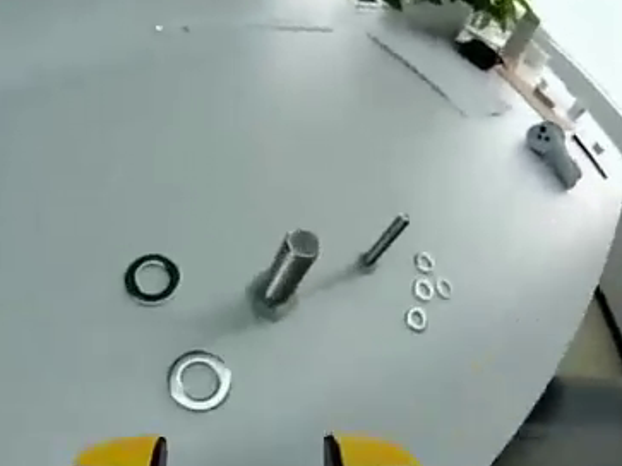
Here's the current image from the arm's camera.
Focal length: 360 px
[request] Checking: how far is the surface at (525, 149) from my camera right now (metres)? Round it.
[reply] I'd estimate 0.58 metres.
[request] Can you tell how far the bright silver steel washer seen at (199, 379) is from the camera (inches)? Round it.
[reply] About 8 inches.
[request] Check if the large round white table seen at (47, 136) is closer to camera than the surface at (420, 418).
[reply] no
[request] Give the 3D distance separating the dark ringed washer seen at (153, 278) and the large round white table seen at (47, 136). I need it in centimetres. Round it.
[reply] About 19 centimetres apart.
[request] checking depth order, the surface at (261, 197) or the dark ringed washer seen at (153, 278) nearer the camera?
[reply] It looks like the dark ringed washer seen at (153, 278) is nearer.
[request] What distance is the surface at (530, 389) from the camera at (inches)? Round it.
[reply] Looks like 11 inches.
